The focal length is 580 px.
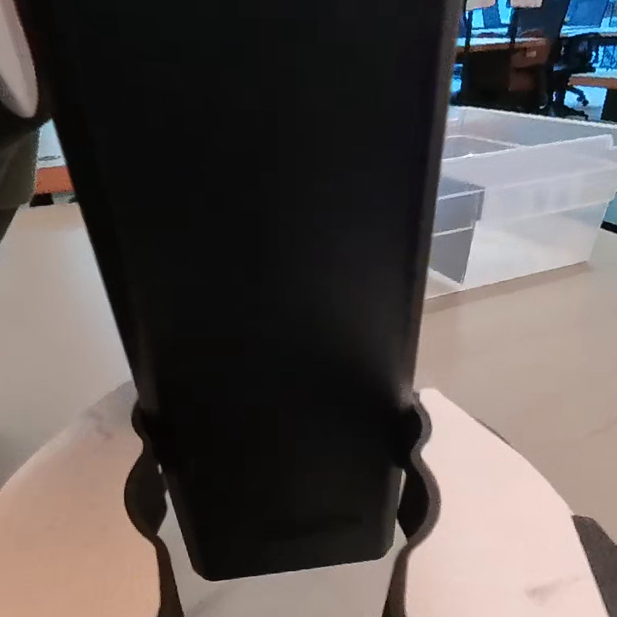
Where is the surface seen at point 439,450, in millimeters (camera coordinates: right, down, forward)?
(23, 27, 102)

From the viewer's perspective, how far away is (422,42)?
0.078 meters

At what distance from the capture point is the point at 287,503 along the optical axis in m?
0.113

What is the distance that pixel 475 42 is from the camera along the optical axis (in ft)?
11.480

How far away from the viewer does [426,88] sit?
81 millimetres

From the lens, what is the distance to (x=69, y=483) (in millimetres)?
90

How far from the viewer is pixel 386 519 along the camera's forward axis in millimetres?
121

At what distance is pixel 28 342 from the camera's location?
0.417 m

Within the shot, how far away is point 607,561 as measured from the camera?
0.078 metres

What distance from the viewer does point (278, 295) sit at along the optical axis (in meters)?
0.092
